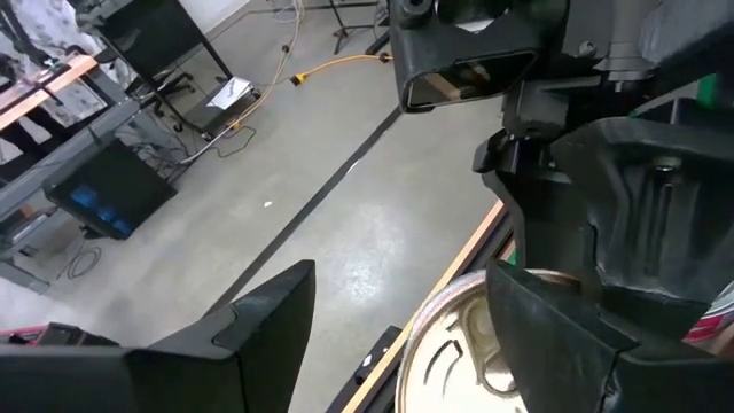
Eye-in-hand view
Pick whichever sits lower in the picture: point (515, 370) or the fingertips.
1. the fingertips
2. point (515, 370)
2

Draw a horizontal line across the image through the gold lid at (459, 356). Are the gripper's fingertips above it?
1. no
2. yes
2

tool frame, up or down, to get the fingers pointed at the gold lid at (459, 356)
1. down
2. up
1

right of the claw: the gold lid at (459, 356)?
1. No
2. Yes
2

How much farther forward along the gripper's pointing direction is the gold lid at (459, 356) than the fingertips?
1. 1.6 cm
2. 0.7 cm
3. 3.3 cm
3

